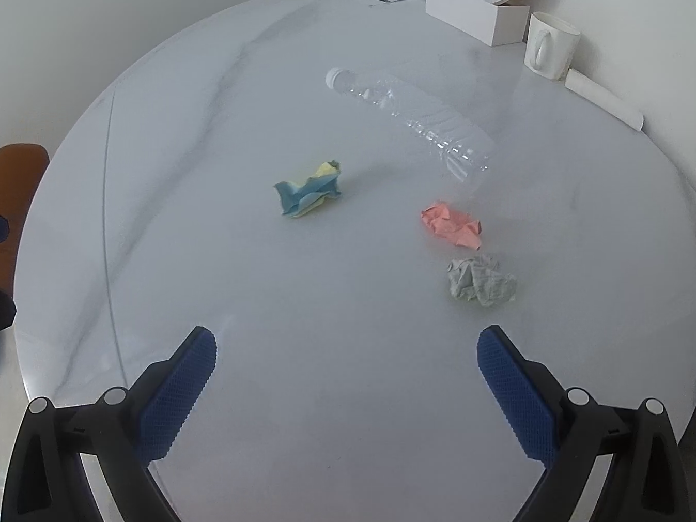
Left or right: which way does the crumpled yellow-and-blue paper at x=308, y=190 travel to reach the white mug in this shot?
right
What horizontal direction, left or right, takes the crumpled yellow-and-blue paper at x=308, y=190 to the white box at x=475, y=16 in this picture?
right
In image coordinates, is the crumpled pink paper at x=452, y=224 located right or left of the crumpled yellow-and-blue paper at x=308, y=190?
right
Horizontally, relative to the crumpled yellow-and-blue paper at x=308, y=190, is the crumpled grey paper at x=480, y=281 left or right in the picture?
right
